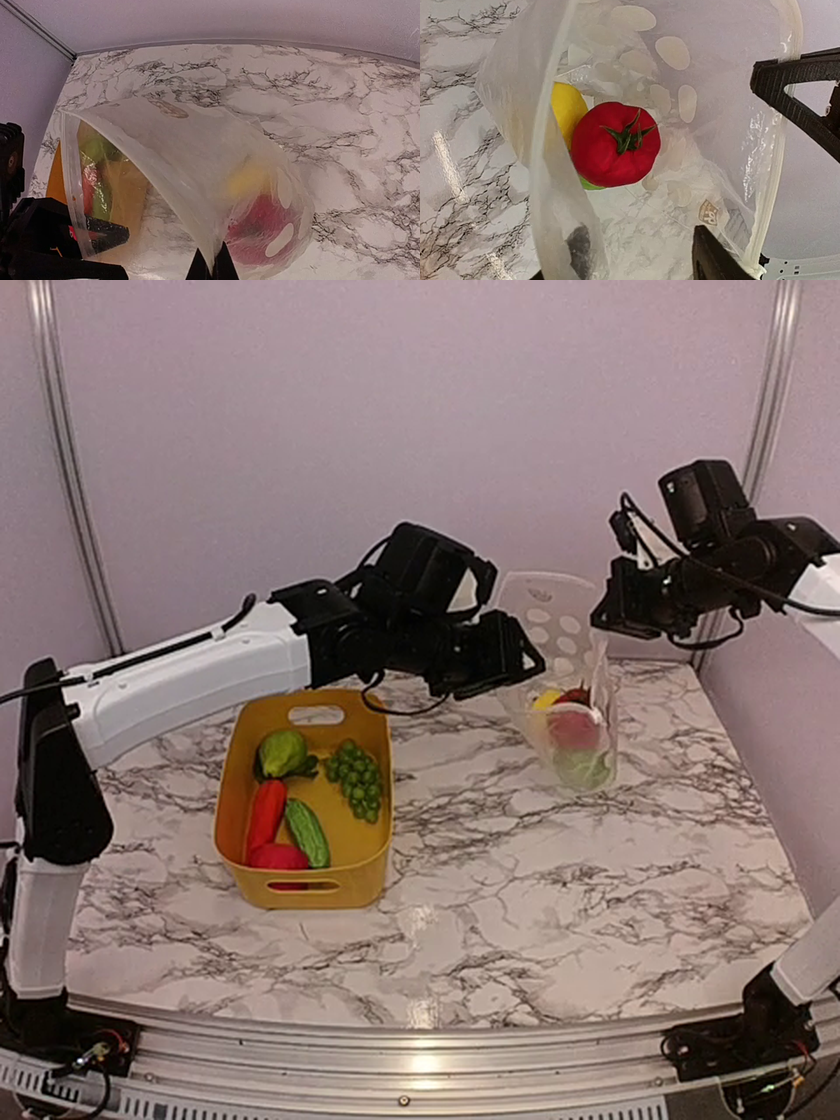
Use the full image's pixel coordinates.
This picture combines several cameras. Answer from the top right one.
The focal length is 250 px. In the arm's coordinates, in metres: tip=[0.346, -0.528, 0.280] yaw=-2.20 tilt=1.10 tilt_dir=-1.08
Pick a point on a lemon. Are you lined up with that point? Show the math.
Lemon: at (565, 109)
Going straight down, the gripper lands at: (513, 225)
Error right in the image ≈ 0.003 m
Error up in the image ≈ 0.110 m
Image right, in the arm's axes = (cos(yaw), sin(yaw)) = (cos(-2.20), sin(-2.20)) = (-0.589, -0.808)
Image up, in the arm's axes = (-sin(yaw), cos(yaw)) = (0.808, -0.589)
Move = error right × image right + error up × image up = 0.003 × (-0.589, -0.808) + 0.110 × (0.808, -0.589) = (0.087, -0.067) m
Target = tip + move = (0.346, -0.528) + (0.087, -0.067) = (0.433, -0.595) m
Length of the move = √(0.087² + (-0.067)²) = 0.110 m
Lined up (within 0.02 m)? 0.110 ≥ 0.02, so no
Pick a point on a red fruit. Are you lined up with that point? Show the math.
Red fruit: at (616, 144)
Going straight down, the gripper lands at: (513, 225)
Error right in the image ≈ 0.041 m
Error up in the image ≈ 0.076 m
Image right, in the arm's axes = (cos(yaw), sin(yaw)) = (cos(-2.20), sin(-2.20)) = (-0.589, -0.808)
Image up, in the arm's axes = (-sin(yaw), cos(yaw)) = (0.808, -0.589)
Move = error right × image right + error up × image up = 0.041 × (-0.589, -0.808) + 0.076 × (0.808, -0.589) = (0.037, -0.078) m
Target = tip + move = (0.346, -0.528) + (0.037, -0.078) = (0.383, -0.606) m
Length of the move = √(0.037² + (-0.078)²) = 0.086 m
Lined up (within 0.02 m)? 0.086 ≥ 0.02, so no
